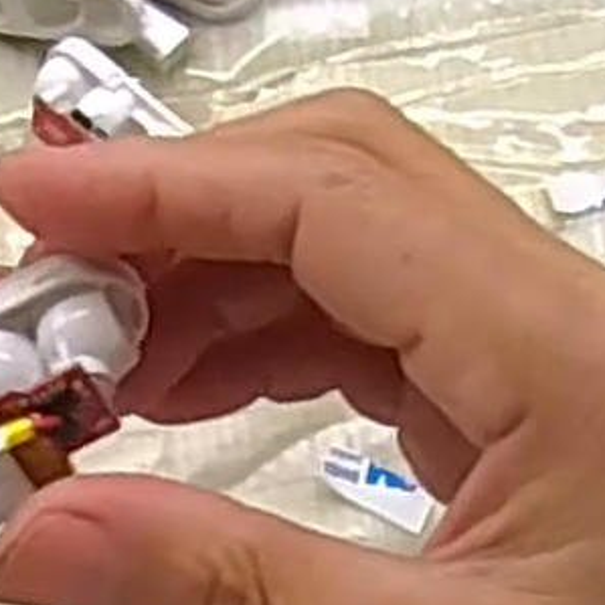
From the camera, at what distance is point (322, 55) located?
0.39 m

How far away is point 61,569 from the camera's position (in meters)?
0.19

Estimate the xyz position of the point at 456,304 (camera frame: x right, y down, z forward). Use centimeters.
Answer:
(2.0, 0.0, 19.5)

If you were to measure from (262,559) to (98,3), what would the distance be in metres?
0.21

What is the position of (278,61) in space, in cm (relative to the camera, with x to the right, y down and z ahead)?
(-0.6, -6.1, 38.9)

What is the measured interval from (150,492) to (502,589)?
0.150 feet

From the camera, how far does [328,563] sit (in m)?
0.20

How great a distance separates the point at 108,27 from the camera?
1.234 ft

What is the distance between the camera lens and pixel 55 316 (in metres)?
0.22

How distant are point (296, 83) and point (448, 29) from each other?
42mm

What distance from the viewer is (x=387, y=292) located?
0.20 meters

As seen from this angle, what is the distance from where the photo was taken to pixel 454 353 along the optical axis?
7.71 inches

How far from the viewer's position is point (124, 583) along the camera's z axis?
193 millimetres

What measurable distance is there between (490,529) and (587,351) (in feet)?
0.09

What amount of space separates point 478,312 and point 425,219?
14mm

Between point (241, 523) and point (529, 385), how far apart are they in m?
0.04

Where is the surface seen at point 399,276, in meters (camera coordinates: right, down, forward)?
(0.012, -0.003, 0.197)

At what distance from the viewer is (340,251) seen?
0.652 ft
